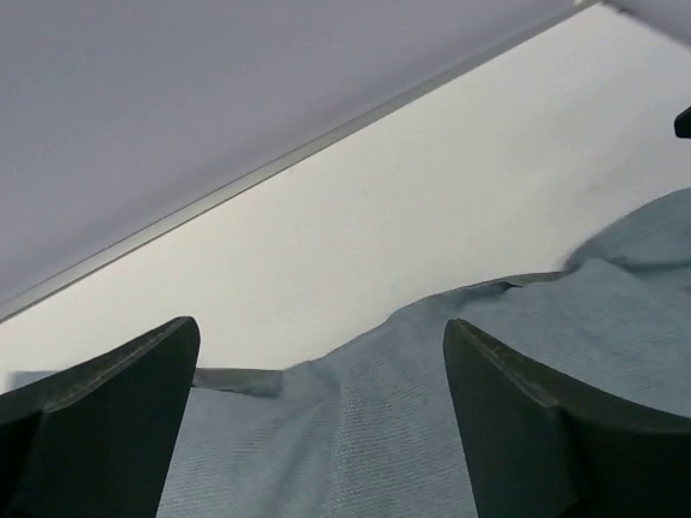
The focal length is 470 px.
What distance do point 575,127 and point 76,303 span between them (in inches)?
23.92

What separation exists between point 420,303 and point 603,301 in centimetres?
14.0

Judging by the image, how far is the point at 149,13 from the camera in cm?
42.4

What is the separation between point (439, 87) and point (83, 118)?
43.0 cm

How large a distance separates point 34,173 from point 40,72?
11.0 centimetres

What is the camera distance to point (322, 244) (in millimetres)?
511

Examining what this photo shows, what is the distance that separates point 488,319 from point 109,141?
41.6cm

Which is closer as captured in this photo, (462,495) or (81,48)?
(462,495)

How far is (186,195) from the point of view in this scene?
59.2cm

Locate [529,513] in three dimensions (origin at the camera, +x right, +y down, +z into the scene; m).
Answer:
(0.034, 0.048, 0.086)

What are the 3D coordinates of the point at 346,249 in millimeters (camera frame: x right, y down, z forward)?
(1, -12, 501)

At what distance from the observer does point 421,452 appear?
0.993ft

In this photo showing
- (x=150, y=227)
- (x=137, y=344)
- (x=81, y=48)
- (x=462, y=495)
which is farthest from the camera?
(x=150, y=227)

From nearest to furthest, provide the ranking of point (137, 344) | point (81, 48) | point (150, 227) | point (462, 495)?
1. point (137, 344)
2. point (462, 495)
3. point (81, 48)
4. point (150, 227)

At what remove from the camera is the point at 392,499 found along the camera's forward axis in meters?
0.286

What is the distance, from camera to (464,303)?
38.2cm

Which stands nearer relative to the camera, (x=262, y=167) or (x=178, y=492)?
(x=178, y=492)

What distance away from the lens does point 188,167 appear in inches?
22.23

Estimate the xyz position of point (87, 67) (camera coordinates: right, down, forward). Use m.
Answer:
(-0.238, -0.176, 0.429)

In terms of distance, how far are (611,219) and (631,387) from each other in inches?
8.68

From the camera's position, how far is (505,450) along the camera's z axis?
98 mm

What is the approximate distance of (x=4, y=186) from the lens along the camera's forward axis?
1.531ft

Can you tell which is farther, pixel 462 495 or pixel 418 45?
pixel 418 45
